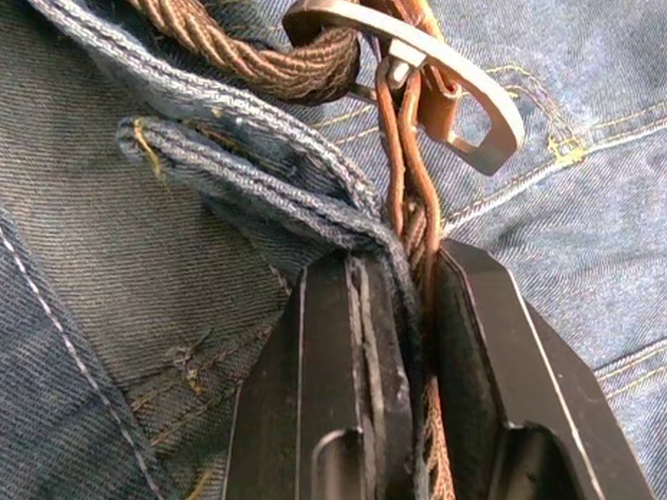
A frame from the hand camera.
[request] In this picture, how far from the camera is the spot at pixel (525, 479) (centimetres)?
[reply] 6.0 centimetres
[request] In this picture, how far from the camera is the spot at pixel (144, 260) (centimetres)?
[reply] 11.7 centimetres
[request] In this picture, how far from the camera is the spot at pixel (153, 219) (centimetres)?
[reply] 12.0 centimetres
